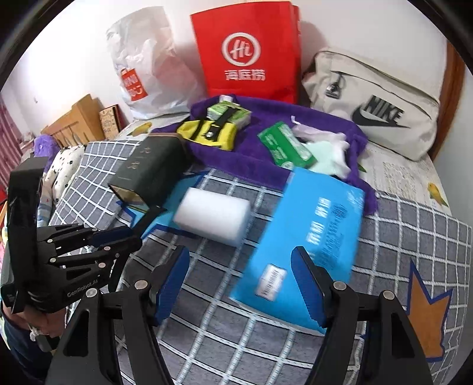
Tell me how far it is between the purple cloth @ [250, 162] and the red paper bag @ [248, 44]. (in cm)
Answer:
27.9
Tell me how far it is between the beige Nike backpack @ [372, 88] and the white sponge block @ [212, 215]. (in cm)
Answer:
37.9
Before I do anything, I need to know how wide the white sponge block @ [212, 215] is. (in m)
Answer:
0.053
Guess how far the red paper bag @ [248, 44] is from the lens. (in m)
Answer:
0.277
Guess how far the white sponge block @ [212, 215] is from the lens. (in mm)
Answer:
201
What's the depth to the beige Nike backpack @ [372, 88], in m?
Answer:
0.237
